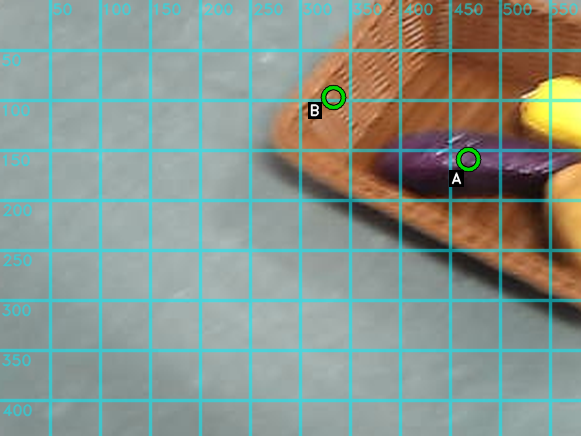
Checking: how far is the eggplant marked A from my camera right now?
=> 55.8 cm
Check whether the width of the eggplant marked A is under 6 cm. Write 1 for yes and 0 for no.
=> 1
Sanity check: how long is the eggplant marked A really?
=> 11.8 cm
